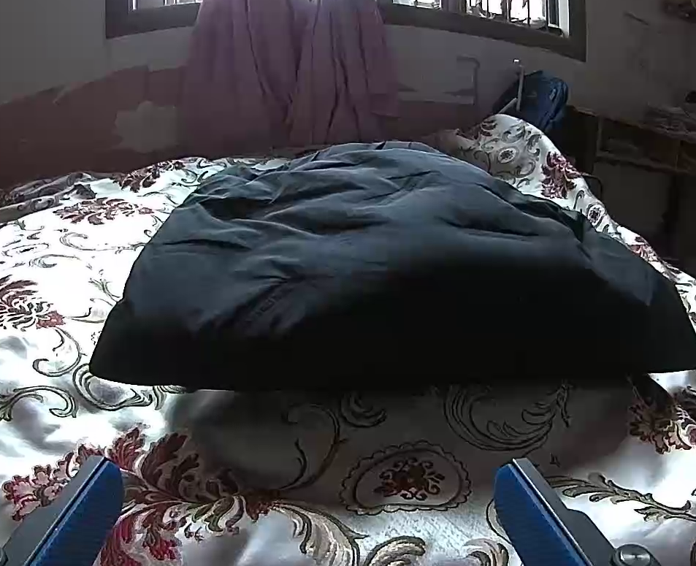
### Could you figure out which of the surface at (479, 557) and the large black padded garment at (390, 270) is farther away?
the large black padded garment at (390, 270)

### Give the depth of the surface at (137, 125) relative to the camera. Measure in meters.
1.271 m

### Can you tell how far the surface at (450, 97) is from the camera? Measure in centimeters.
151.2 cm

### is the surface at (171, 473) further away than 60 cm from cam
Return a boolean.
false

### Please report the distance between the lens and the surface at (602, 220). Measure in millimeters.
904 mm

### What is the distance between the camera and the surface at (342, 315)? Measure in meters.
0.286 m

